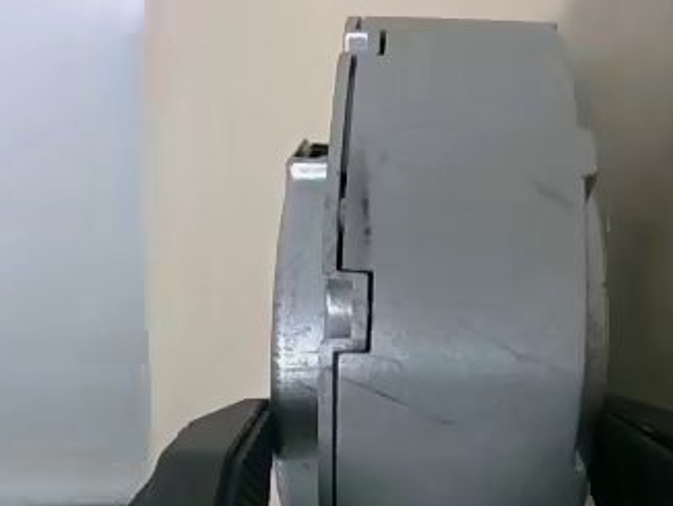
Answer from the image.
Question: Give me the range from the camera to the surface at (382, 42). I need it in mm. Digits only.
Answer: 109

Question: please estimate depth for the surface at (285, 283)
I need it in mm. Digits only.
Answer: 94

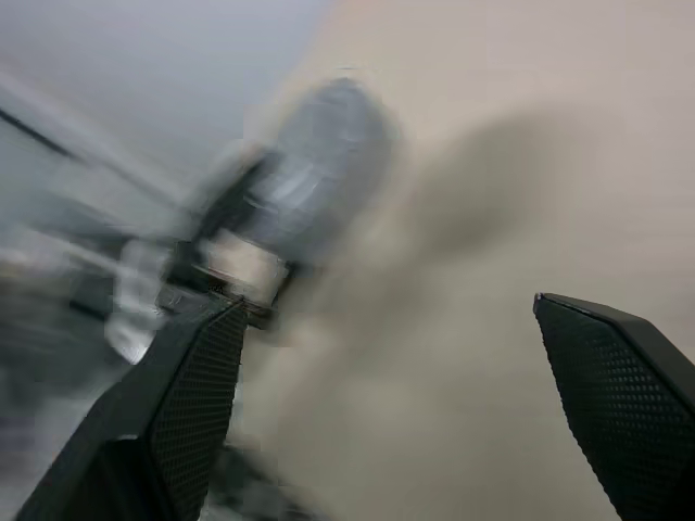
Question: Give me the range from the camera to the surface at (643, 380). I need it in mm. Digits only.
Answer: 66

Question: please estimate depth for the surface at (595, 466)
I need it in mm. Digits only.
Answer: 80

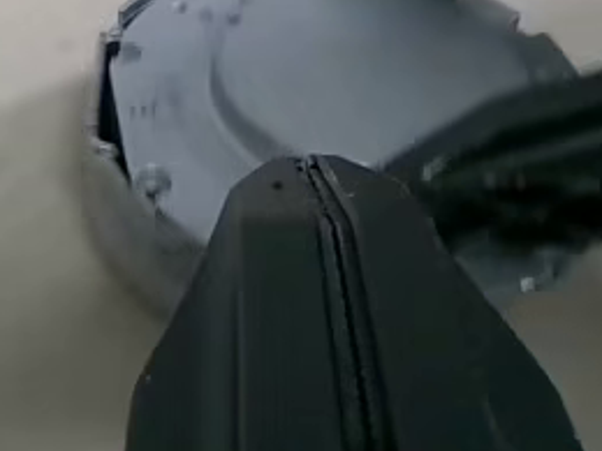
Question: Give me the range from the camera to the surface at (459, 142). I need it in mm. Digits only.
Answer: 121

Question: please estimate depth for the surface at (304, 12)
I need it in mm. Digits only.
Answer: 168

